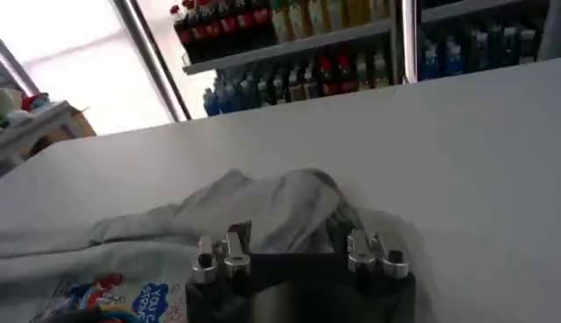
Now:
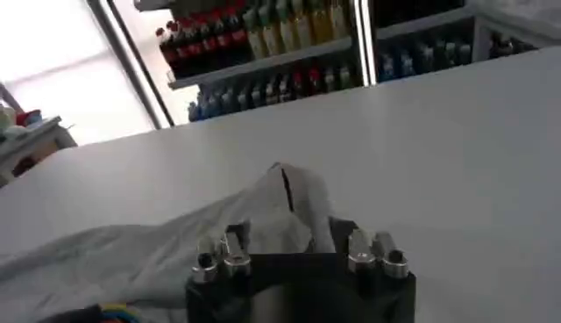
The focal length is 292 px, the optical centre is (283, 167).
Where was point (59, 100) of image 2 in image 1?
[71, 83]
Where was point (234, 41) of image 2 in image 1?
[256, 22]
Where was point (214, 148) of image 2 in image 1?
[232, 157]
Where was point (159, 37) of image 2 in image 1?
[173, 15]
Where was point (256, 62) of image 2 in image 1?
[279, 46]
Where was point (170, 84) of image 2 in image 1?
[185, 69]
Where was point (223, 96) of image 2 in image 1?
[242, 84]
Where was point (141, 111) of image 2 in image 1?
[155, 96]
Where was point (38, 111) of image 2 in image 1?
[45, 95]
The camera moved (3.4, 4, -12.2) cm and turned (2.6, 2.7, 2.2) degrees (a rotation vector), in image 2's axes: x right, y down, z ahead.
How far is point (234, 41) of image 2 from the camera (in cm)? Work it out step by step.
In image 1: (256, 22)
Lens distortion: small
Without the rotation = (256, 22) rotated by (-2.6, -2.7, -2.2) degrees = (238, 39)
Shift in x = 238 - 234 = 4 px, too small to triangulate
Depth ≈ 128.3 cm
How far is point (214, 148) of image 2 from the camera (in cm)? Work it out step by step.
In image 1: (232, 157)
Lens distortion: small
Without the rotation = (232, 157) rotated by (-2.6, -2.7, -2.2) degrees = (218, 172)
Shift in y = 172 - 148 = 24 px
Pixels from centre = 172 - 167 = 5 px
Depth = (focal length · move down - pixels from centre · move ahead) / shift = (292 · 4 - 5 · (-12.2)) / 24 = (1168 - (-61)) / 24 = 1229 / 24 = 51.2 cm
